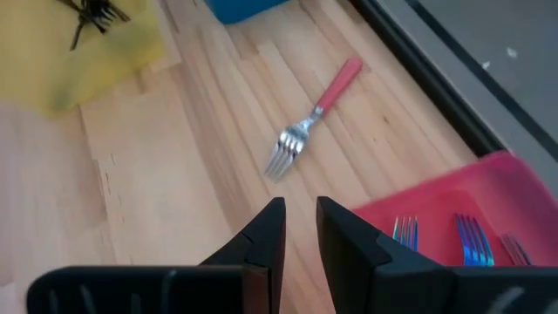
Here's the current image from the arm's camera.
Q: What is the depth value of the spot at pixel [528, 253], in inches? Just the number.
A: 10.1
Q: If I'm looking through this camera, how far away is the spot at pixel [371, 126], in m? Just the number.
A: 0.326
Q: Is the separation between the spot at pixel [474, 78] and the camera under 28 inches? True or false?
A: False
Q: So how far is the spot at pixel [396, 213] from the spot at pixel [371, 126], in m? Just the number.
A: 0.102
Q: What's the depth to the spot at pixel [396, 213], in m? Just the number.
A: 0.285
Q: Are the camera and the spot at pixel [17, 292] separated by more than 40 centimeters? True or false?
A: False
